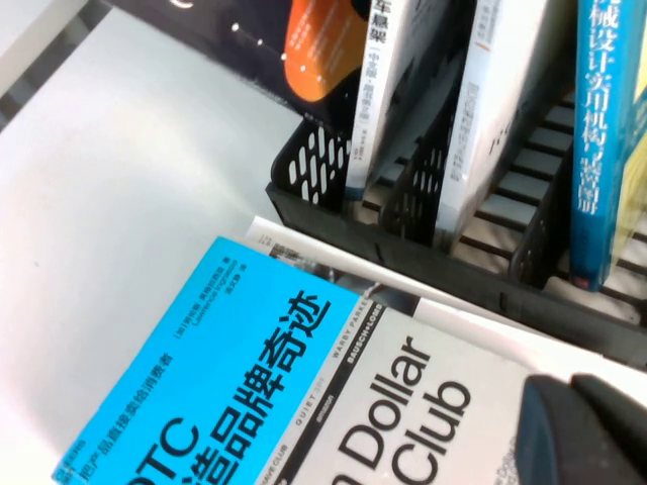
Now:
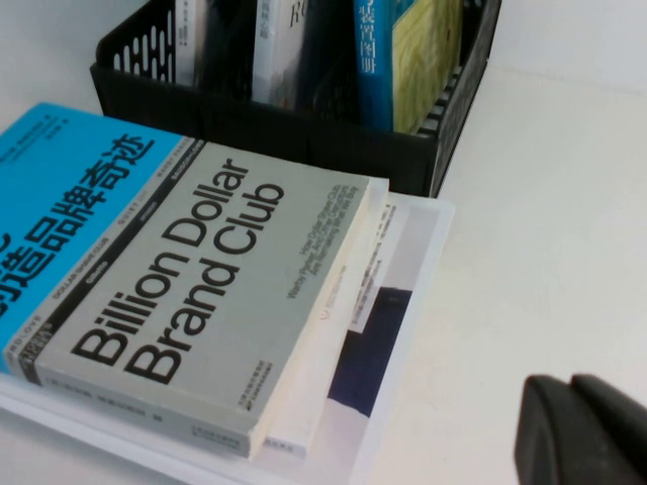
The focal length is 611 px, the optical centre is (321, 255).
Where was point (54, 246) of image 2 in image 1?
[237, 450]
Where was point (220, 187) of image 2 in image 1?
[399, 380]
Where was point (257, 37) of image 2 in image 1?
[446, 177]
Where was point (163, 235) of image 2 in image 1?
[339, 448]
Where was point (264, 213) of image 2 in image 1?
[447, 428]
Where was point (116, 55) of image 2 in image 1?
[292, 162]
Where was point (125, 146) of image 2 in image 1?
[302, 308]
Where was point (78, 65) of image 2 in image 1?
[256, 106]
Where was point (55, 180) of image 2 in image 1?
[236, 354]
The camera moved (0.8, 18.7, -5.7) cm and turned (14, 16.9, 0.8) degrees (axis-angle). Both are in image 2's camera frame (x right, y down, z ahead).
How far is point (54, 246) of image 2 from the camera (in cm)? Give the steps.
In image 1: (237, 450)
Lens distortion: small
Without the rotation = (237, 450) rotated by (-14, -16.9, -0.8) degrees = (19, 667)
Shift in y = 667 - 246 = 421 px
Pixels from centre = 667 - 255 = 412 px
Depth = (focal length × move down - pixels from centre × move ahead) / shift = (611 × 18.7 - 412 × (-5.7)) / 421 = (11425.7 - (-2348.4)) / 421 = 13774.1 / 421 = 32.7 cm
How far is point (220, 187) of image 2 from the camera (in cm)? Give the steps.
In image 1: (399, 380)
Lens distortion: small
Without the rotation = (399, 380) rotated by (-14, -16.9, -0.8) degrees = (218, 550)
Shift in y = 550 - 187 = 363 px
Pixels from centre = 550 - 255 = 295 px
Depth = (focal length × move down - pixels from centre × move ahead) / shift = (611 × 18.7 - 295 × (-5.7)) / 363 = (11425.7 - (-1681.5)) / 363 = 13107.2 / 363 = 36.1 cm
